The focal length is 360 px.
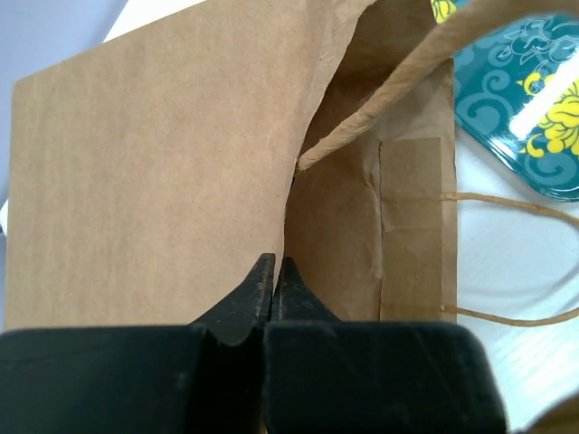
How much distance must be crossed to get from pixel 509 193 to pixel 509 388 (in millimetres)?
127

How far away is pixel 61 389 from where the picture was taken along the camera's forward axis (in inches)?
1.20

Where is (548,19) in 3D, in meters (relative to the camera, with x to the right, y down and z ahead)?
(0.164, -0.129, 0.224)

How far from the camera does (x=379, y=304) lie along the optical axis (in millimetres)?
248

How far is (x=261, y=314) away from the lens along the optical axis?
0.085m

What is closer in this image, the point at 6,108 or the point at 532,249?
the point at 532,249

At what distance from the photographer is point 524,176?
22.5 cm

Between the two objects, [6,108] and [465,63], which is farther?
[6,108]

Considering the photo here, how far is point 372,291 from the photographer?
0.245 metres

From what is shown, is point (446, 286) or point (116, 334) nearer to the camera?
point (116, 334)

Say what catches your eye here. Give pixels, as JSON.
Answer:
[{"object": "paper bag", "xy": [154, 163]}]

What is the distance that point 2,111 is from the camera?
0.413 meters

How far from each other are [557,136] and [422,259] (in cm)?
11.3

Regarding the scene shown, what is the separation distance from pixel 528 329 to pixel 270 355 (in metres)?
0.252

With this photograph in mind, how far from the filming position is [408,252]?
24.1 centimetres

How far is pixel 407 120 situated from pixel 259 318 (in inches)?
7.85

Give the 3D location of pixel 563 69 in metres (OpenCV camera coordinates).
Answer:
(0.170, -0.096, 0.220)

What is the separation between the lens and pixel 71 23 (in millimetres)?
389
